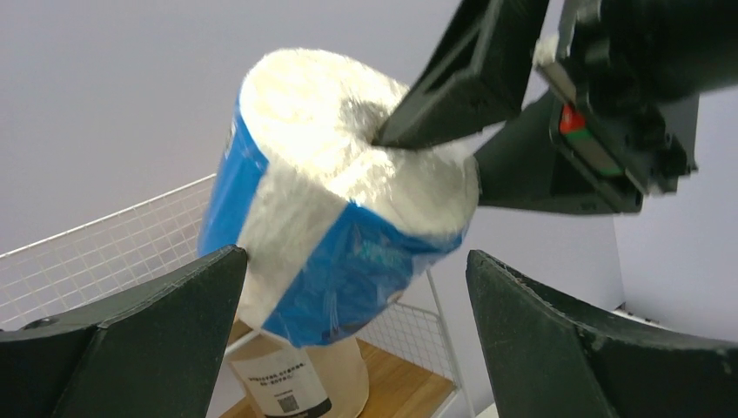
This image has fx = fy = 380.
Out of the roll at [339, 209] and the spot at [106, 68], closest to the camera is the roll at [339, 209].
Along the depth axis, the spot at [678, 208] lies beyond the spot at [737, 160] by 3 inches.
The spot at [537, 146] and the roll at [339, 209] sit about 4 inches from each other.
The Euclidean distance from the spot at [341, 382] to the spot at [737, 160] measures 23 inches.
The spot at [400, 318] is at a depth of 14 inches.
The spot at [341, 382] is at a depth of 12 inches.
Of the spot at [694, 86] and the spot at [537, 146], the one sitting further away is the spot at [537, 146].
The distance from the spot at [694, 86] to the spot at [400, 318] is 11 inches.
